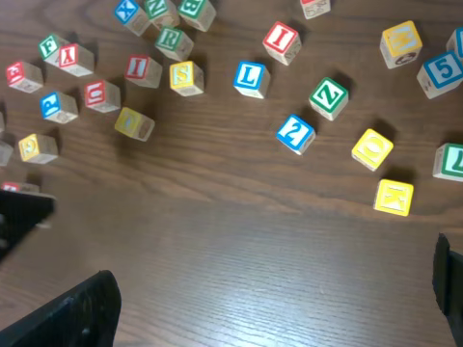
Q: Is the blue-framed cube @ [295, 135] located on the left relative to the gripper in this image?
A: Nope.
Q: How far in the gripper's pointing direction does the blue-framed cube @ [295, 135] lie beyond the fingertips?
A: 24.0 centimeters.
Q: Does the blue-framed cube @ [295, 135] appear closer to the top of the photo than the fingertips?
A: Yep.
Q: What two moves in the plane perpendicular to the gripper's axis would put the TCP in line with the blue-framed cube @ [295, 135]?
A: Right: 2.9 centimeters / down: 3.0 centimeters.
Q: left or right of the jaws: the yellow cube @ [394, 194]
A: Right.
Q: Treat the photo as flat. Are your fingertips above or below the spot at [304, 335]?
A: Above.
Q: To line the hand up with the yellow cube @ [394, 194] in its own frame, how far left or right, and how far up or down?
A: Right: 12.1 centimeters / down: 7.1 centimeters.
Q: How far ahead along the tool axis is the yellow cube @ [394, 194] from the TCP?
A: 19.0 centimeters.
